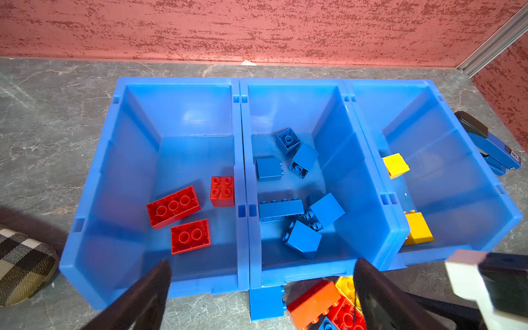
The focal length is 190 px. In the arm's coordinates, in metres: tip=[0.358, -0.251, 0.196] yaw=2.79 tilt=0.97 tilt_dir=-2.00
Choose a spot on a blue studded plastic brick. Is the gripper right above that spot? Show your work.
Blue studded plastic brick: pixel (270, 172)
Where the gripper would land: (251, 268)
Gap right in the image ≈ 0.032 m
Gap up in the image ≈ 0.129 m
Image right, in the arm's axes = (cos(yaw), sin(yaw)) = (cos(2.79), sin(2.79)) = (-0.939, 0.344)
Image up, in the arm's axes = (-sin(yaw), cos(yaw)) = (-0.344, -0.939)
Move = gap right × image right + gap up × image up = 0.032 × (-0.939, 0.344) + 0.129 × (-0.344, -0.939) = (-0.074, -0.110) m
New position = tip + move = (0.358, -0.251) + (-0.074, -0.110) = (0.284, -0.361) m
Distance to move = √((-0.074)² + (-0.110)²) = 0.133 m
Lined up (within 0.02 m)? 0.133 ≥ 0.02, so no
